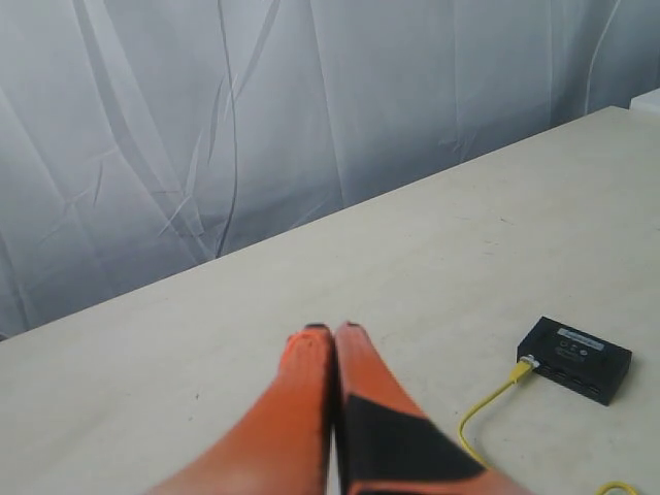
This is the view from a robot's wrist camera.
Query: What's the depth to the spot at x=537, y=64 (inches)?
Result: 38.2 inches.
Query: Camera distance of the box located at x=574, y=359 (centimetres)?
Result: 46.0 centimetres.
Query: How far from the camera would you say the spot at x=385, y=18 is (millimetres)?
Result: 799 millimetres.
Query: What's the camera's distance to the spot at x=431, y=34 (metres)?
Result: 0.846 metres.
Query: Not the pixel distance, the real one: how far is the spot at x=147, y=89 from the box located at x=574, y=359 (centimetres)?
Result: 60.4 centimetres.
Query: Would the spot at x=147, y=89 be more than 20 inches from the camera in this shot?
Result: Yes.
